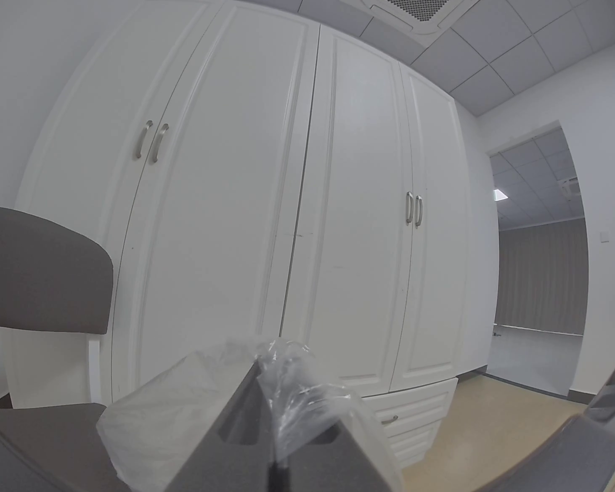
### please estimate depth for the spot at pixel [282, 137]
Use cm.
55.4 centimetres.

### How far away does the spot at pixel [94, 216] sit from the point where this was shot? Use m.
0.359 metres.

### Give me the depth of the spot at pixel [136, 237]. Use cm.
39.8 centimetres.

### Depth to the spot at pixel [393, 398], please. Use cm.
61.1 centimetres.

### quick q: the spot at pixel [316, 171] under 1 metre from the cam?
Yes.

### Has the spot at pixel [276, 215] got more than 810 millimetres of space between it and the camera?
No.

